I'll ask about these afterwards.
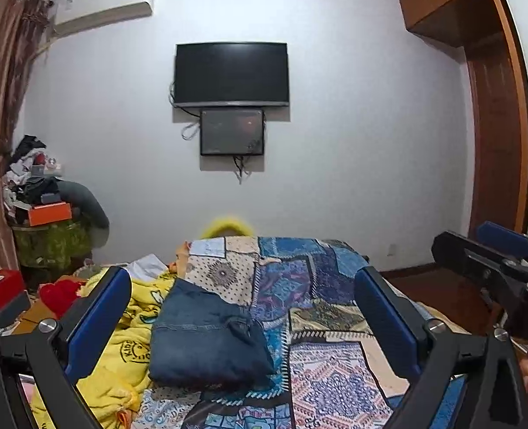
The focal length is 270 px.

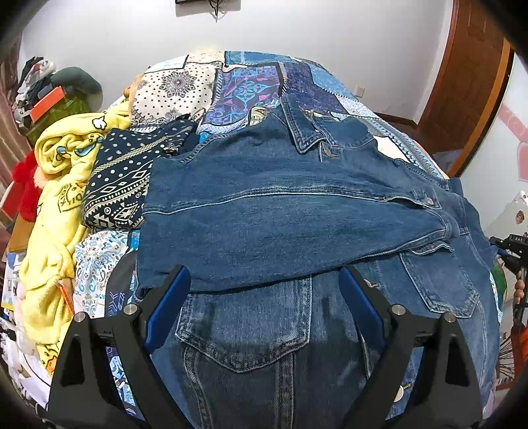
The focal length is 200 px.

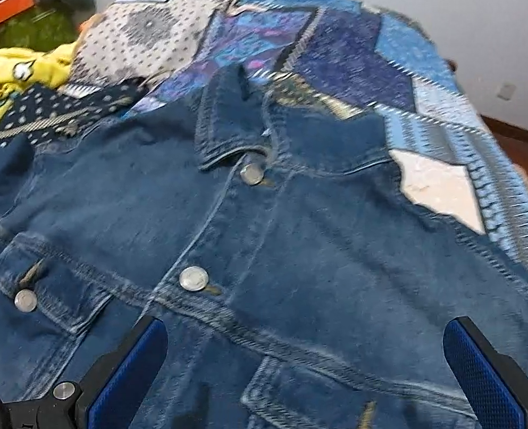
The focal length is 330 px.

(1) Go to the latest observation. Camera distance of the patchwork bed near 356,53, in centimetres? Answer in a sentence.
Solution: The camera is separated from the patchwork bed near 356,53 by 48 cm.
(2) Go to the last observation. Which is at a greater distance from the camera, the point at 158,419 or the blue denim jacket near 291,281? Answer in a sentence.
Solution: Depth comparison of the point at 158,419 and the blue denim jacket near 291,281: the farther is the blue denim jacket near 291,281.
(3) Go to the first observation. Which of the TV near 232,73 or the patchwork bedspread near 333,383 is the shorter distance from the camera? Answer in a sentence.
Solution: Weighing the TV near 232,73 against the patchwork bedspread near 333,383 for camera distance, the nearer is the patchwork bedspread.
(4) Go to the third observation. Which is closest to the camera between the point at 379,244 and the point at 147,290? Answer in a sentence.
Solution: Of the point at 379,244 and the point at 147,290, the shallower in depth is the point at 147,290.
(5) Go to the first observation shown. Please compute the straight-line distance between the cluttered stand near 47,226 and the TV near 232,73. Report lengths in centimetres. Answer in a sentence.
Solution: The cluttered stand near 47,226 and the TV near 232,73 sit about 146 cm from each other.
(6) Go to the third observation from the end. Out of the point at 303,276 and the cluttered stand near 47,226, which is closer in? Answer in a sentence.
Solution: Between the point at 303,276 and the cluttered stand near 47,226, the lens is nearest to the point at 303,276.
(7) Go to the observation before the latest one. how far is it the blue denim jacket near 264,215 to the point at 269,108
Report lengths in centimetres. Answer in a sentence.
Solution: In the real scene, the blue denim jacket near 264,215 and the point at 269,108 are separated by 29 cm, point to point.
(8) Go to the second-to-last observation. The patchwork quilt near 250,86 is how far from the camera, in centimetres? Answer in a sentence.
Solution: Judging by eye, the patchwork quilt near 250,86 is 46 cm from the camera.
